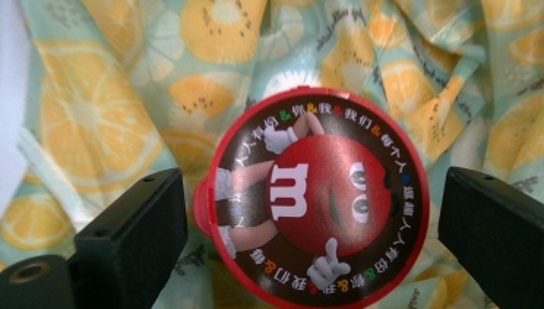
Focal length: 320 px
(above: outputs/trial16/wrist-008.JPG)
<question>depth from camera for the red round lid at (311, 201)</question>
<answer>3.3 in.</answer>
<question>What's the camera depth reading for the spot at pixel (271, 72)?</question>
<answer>6.6 in.</answer>
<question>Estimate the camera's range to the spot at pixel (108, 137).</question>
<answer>4.4 in.</answer>
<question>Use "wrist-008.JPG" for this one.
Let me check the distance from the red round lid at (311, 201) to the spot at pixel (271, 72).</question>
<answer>3.9 in.</answer>
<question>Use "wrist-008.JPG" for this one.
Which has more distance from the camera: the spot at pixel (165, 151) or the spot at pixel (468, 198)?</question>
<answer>The spot at pixel (165, 151).</answer>
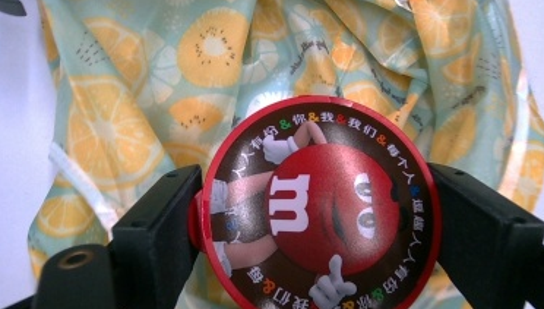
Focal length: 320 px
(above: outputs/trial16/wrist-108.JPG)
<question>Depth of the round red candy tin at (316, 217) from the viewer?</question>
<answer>3.3 in.</answer>
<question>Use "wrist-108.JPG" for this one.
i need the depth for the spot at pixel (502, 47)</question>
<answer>6.9 in.</answer>
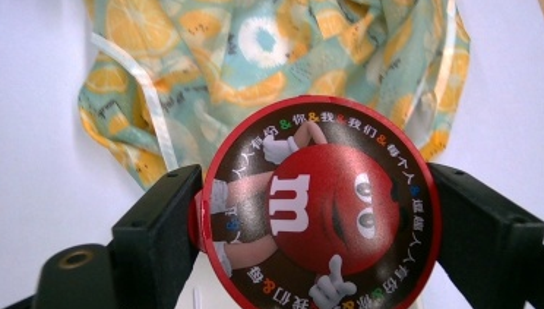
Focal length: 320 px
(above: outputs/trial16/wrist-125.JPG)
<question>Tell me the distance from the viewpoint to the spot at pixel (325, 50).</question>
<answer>9.5 in.</answer>
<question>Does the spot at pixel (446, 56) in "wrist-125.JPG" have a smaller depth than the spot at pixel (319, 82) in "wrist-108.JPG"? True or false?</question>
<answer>False.</answer>
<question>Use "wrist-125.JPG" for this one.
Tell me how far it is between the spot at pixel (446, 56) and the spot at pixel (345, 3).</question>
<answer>3.8 in.</answer>
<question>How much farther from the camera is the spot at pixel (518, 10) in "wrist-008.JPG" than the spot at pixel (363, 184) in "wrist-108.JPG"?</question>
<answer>2.3 in.</answer>
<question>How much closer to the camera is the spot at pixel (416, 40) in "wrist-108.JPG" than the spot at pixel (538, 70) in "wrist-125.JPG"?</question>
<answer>4.2 in.</answer>
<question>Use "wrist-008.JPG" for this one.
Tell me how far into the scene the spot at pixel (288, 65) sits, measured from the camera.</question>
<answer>6.6 in.</answer>
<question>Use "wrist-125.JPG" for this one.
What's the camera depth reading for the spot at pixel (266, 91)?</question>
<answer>9.4 in.</answer>
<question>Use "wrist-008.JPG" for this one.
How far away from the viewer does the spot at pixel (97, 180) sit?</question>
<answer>4.2 in.</answer>
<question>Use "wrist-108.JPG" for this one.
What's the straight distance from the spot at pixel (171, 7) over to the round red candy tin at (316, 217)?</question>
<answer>6.1 in.</answer>
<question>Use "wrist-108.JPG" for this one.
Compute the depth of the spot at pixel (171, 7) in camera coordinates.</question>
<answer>7.1 in.</answer>
